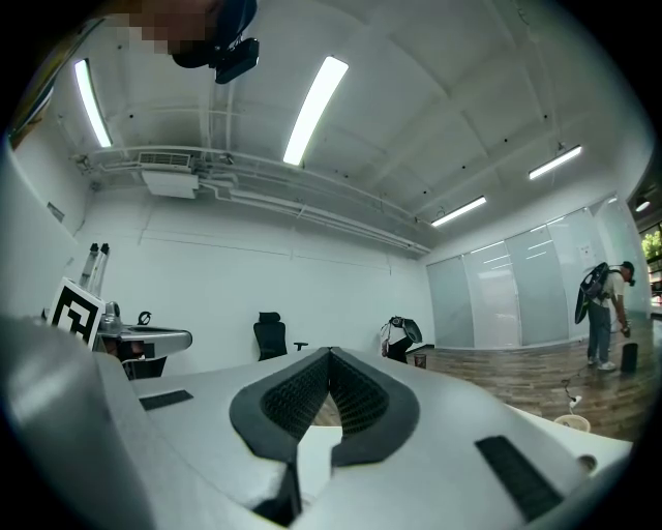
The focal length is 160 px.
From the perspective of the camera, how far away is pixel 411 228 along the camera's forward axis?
166.55 inches

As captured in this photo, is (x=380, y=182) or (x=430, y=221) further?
(x=430, y=221)

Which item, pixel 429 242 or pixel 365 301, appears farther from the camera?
pixel 429 242

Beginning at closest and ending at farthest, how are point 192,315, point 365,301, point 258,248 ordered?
1. point 192,315
2. point 258,248
3. point 365,301

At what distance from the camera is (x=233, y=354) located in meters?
1.869

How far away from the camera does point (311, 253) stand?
9.426 ft

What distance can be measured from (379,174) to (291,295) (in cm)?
270.8

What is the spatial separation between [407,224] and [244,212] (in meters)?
3.661

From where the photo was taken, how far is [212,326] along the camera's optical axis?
1.834 m

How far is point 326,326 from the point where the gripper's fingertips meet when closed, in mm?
2724

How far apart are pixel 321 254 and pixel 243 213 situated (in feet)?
5.215

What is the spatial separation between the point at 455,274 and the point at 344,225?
3210 millimetres

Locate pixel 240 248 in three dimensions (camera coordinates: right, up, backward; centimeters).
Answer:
(-145.8, 31.0, -228.2)

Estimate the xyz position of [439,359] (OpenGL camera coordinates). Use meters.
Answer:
(2.346, -1.998, -2.727)

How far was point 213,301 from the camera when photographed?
1924mm

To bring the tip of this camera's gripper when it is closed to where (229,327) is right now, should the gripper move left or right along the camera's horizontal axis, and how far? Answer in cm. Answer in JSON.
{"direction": "left", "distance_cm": 147.5}

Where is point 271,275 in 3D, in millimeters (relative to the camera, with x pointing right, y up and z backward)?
(-972, -123, -2427)

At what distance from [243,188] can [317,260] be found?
1763mm

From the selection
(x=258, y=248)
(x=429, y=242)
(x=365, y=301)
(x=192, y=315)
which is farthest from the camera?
(x=429, y=242)

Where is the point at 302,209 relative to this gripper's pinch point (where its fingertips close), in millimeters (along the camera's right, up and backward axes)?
(-454, 983, -2256)

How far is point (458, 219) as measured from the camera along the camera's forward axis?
341.9cm

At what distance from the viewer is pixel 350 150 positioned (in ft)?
7.698

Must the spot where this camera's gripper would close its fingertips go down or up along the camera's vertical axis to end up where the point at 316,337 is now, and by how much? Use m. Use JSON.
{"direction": "down", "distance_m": 1.131}

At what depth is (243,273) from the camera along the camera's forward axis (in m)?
2.228

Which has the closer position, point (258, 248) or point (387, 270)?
point (258, 248)

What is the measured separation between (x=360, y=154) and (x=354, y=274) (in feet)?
7.603

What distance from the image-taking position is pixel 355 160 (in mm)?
2562
